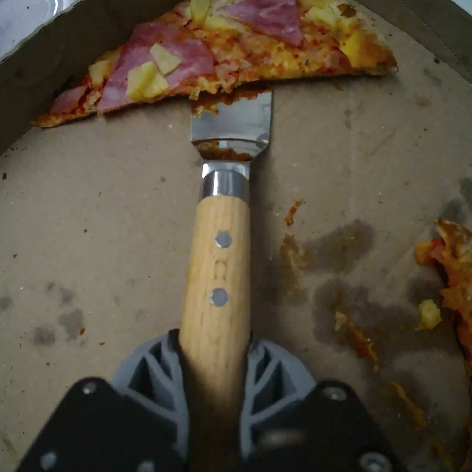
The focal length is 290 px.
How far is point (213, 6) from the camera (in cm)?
16.9
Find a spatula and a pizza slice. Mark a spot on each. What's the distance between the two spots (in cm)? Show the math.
Spatula: at (229, 124), depth ≈ 15.5 cm
Pizza slice: at (263, 24), depth ≈ 16.0 cm
Difference across the image ≈ 7.3 cm
Depth difference = 16.0 − 15.5 = 0.5 cm
Total distance = √(difference across the image² + depth difference²) = √(7.3² + 0.5²) = 7.3 cm
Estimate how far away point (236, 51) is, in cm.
15.8
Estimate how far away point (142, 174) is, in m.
0.16
